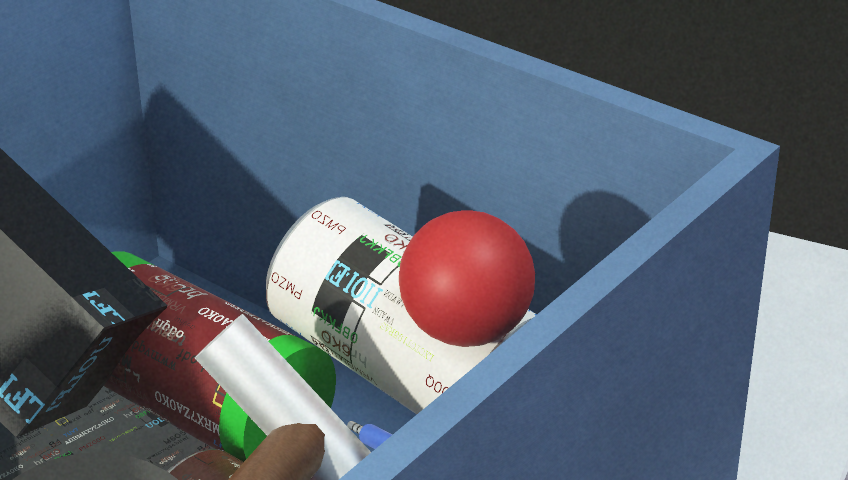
1. What's the distance from my viewpoint to point (508, 82) in inches?
31.1
2. Please tell me the depth of the ball at (466, 278) as seen from the camera. Answer in inches.
27.1
3. At what distance from the camera does point (184, 429) appear in inches?
31.5
4. Now find how far point (679, 462) is from the ball at (466, 278). Answer in inches.
5.9
5. Can you tell how far point (370, 438) is from the camera in inches?
27.3
6. Which is further into the scene, point (515, 466) or point (679, 462)?
point (679, 462)
7. camera to point (361, 429) distance pls
Answer in inches.
27.5
8. how far away is point (356, 49) from the camera in this shot
Answer in inches.
33.3
